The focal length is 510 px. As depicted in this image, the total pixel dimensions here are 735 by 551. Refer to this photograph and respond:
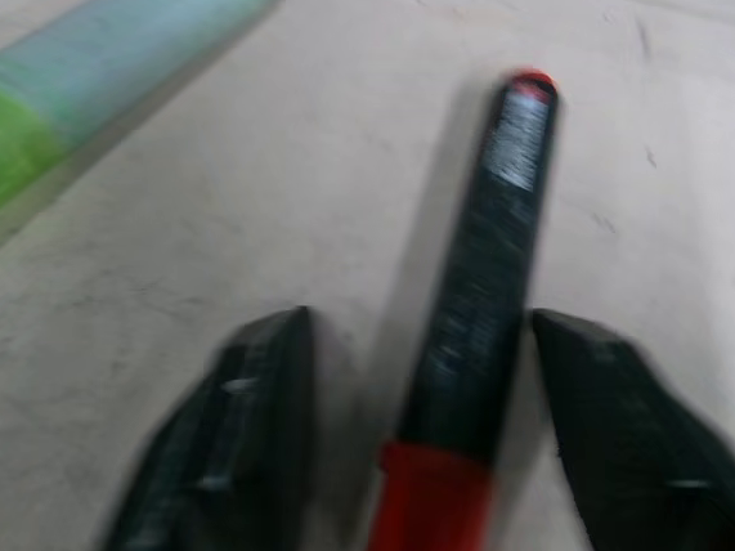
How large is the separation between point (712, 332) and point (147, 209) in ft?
0.410

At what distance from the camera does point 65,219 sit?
0.107 m

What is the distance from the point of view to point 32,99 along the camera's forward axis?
4.04 inches

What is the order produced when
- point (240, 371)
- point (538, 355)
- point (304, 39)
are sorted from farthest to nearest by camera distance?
1. point (304, 39)
2. point (538, 355)
3. point (240, 371)

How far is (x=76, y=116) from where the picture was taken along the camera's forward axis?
0.353 ft

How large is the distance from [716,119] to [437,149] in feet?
0.273

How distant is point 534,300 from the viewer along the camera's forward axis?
0.107 m

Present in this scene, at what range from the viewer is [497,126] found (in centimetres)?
11.7

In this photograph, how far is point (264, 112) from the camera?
0.127m

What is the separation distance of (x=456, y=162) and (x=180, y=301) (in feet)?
0.235

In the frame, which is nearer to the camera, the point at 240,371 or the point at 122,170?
the point at 240,371

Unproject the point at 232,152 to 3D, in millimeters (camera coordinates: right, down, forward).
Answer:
(-32, -29, 120)

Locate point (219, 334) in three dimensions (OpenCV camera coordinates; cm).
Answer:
(-2.9, 1.1, 9.8)

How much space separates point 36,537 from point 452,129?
120 mm

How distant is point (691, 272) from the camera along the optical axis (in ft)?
0.377

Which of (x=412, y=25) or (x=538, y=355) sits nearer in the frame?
(x=538, y=355)

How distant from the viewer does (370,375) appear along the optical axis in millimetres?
97

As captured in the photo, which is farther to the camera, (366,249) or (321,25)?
(321,25)

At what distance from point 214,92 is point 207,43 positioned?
0.016m

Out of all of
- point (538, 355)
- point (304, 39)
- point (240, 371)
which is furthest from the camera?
point (304, 39)

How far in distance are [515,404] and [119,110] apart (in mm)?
109

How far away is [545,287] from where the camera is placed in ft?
0.357

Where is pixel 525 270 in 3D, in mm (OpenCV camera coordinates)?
(32, -1, 102)
